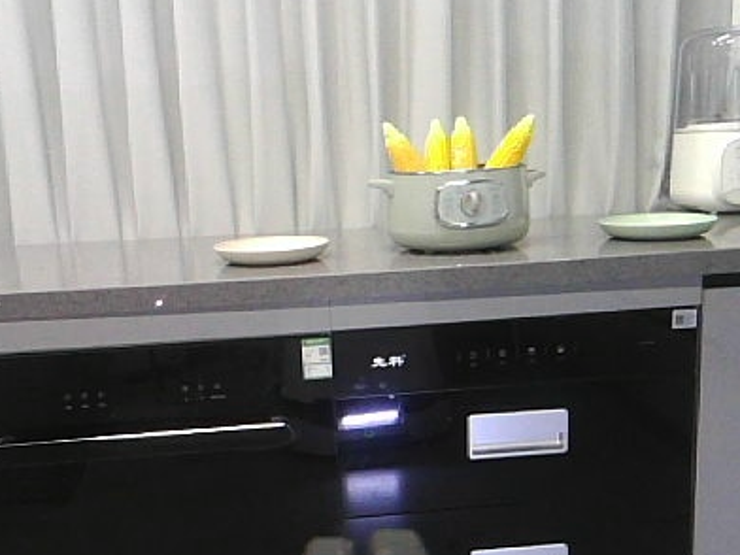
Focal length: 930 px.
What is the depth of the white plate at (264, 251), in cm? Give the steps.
Physical size ≈ 17.1 cm
Endpoints: (218, 251), (321, 251)
Size in the image = 321 - 218 = 103 px
Distance from the camera = focal length × physical size / size in the image = 930 × 17.1 / 103 = 154.4 cm
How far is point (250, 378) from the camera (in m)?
1.42
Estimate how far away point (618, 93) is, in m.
1.95
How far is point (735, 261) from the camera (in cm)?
143.9
